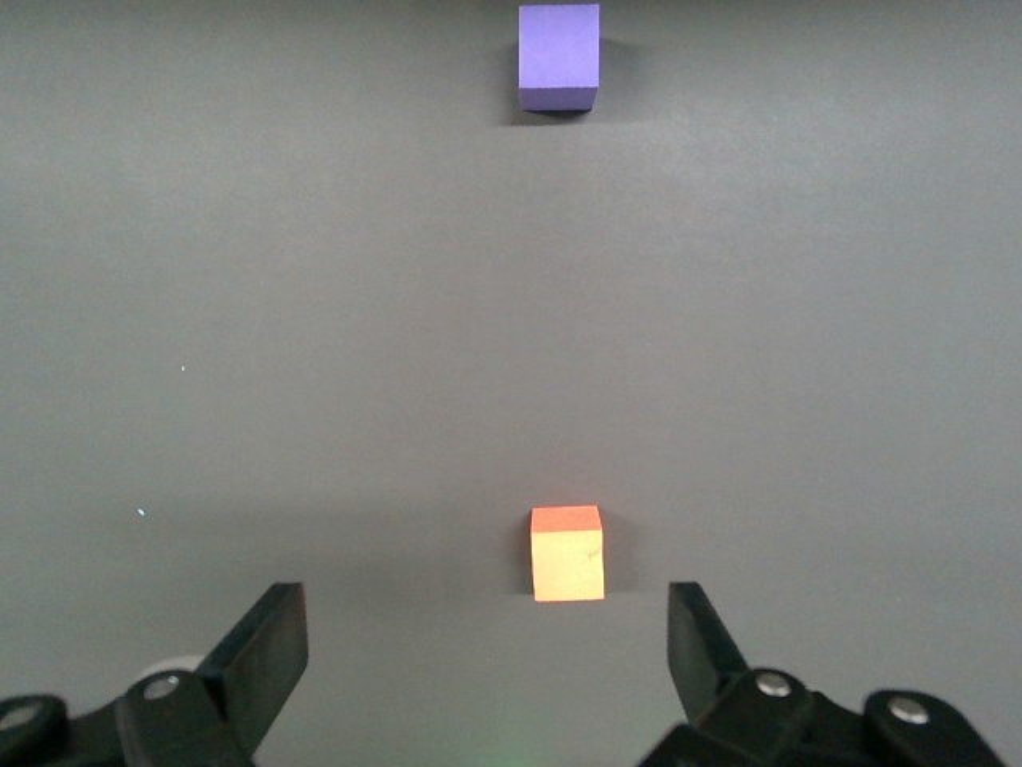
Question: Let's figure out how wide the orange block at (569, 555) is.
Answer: 6.3 centimetres

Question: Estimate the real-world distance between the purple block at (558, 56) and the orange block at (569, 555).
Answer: 40.5 centimetres

